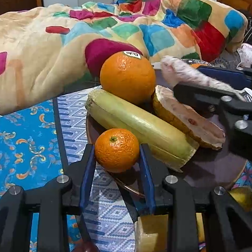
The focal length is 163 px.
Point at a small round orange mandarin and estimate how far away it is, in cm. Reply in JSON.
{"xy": [117, 149], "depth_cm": 10.5}
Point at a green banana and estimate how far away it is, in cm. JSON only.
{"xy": [139, 124], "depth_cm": 13.9}
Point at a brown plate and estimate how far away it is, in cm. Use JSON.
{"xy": [210, 169], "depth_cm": 13.7}
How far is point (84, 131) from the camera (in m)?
0.181
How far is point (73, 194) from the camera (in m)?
0.068
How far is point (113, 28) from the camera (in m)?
0.493
